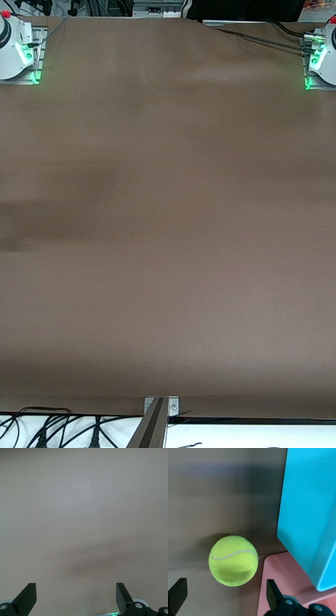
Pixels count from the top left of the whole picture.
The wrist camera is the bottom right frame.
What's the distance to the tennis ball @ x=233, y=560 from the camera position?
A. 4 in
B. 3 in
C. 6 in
C

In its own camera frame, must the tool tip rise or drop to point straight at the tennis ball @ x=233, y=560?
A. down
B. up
B

